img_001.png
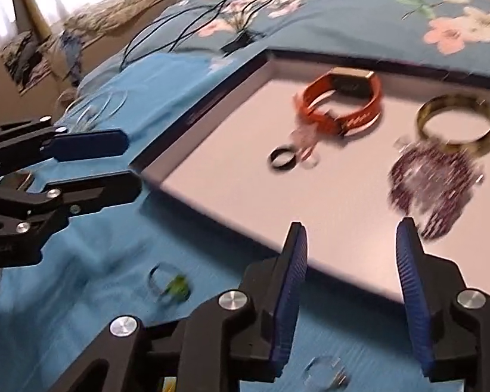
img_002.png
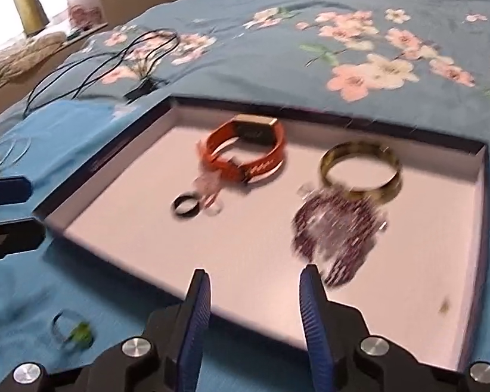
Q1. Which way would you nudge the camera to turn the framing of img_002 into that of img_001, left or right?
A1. Left

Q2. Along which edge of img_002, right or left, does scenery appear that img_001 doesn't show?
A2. Right

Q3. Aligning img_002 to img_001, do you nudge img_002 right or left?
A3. Right

